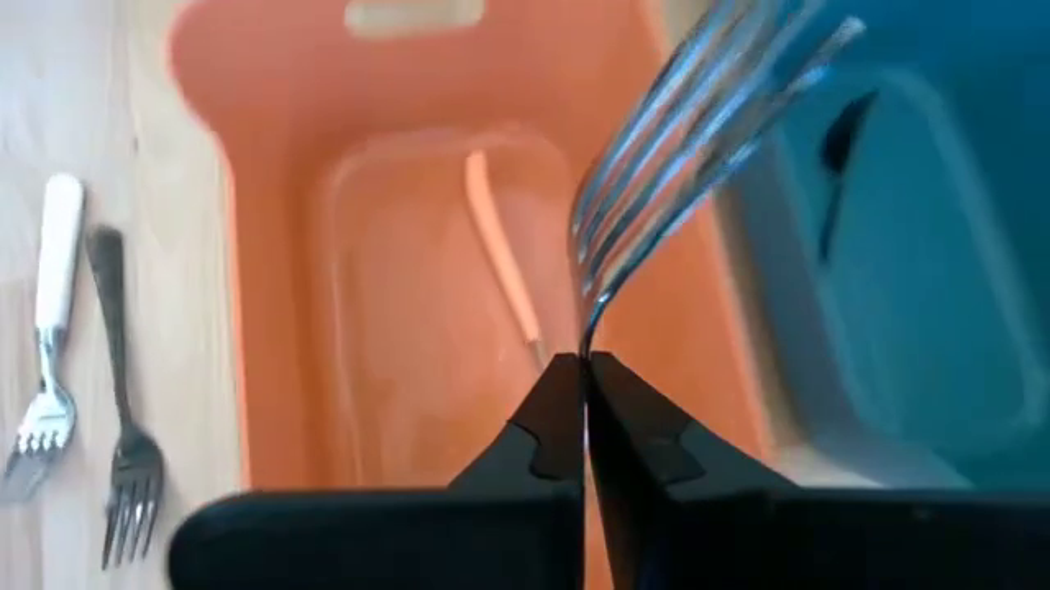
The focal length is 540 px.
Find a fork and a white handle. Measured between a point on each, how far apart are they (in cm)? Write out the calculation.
Fork: at (136, 474), depth ≈ 25.9 cm
White handle: at (63, 194), depth ≈ 28.9 cm
Gap in the image plane ≈ 15.6 cm
Depth gap = 28.9 - 25.9 = 3.0 cm
Total distance = √(gap in the image plane² + depth gap²) = √(15.6² + 3.0²) = 15.9 cm
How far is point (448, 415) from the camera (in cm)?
27.1
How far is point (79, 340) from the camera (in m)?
0.273
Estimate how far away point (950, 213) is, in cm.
31.6
